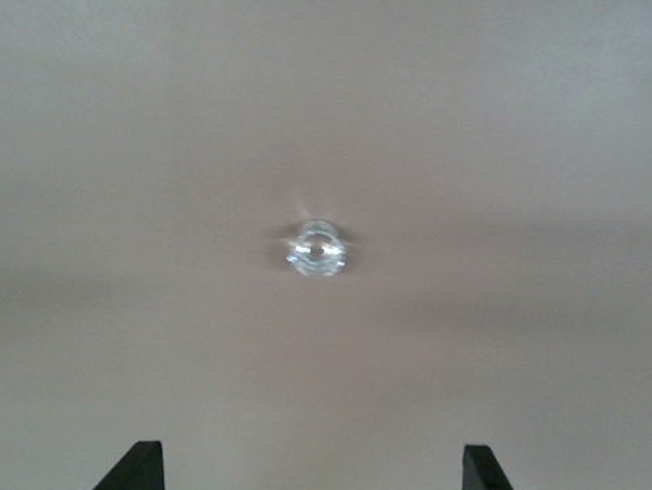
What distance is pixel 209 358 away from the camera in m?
0.587

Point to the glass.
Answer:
(318, 248)

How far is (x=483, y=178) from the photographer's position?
0.534m

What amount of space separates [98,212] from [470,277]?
0.402 m

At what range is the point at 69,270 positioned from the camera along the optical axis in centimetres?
55.6

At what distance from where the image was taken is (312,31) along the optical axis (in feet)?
1.617

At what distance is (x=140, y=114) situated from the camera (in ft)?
1.681

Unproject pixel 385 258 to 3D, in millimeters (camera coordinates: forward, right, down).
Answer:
(557, 65, 16)

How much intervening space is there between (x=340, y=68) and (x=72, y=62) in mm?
253

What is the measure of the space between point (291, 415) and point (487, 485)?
51.9 cm

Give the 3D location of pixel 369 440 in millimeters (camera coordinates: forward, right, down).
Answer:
(622, 54, 242)

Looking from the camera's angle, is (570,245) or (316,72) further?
(570,245)

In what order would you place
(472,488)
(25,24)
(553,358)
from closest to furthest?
1. (472,488)
2. (25,24)
3. (553,358)

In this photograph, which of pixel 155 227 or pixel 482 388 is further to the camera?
pixel 482 388

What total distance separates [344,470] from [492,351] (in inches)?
9.45

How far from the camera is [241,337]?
0.580 metres

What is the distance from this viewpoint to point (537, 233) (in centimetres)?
55.1

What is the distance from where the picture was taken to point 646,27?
494 mm
